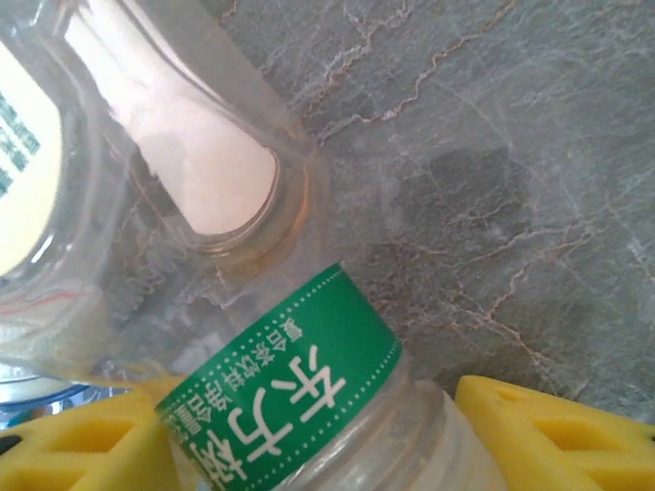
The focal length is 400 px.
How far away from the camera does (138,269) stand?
87 millimetres

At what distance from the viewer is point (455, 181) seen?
8.9 cm

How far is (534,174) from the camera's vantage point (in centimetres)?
8.4

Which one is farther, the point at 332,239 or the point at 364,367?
the point at 332,239

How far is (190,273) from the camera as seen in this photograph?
8.2 cm

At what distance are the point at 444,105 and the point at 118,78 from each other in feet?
0.26

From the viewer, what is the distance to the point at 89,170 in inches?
3.79

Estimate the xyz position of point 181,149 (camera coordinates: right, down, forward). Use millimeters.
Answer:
(-35, -22, 93)

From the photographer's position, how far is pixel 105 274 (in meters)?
0.09

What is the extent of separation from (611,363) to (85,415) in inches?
4.08

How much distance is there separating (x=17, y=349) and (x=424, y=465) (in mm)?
89

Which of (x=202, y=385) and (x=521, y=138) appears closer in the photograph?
(x=202, y=385)

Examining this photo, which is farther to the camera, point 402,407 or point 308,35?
point 308,35

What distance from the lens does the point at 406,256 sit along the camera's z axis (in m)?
0.09

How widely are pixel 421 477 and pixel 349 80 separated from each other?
8.3 centimetres

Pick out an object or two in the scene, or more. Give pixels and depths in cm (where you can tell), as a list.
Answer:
- green band [281,378]
- grey marbled table [491,153]: 8.6 cm

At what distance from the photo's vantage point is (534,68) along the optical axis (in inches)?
3.24

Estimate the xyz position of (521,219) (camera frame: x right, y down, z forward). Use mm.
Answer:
(41, -5, 86)
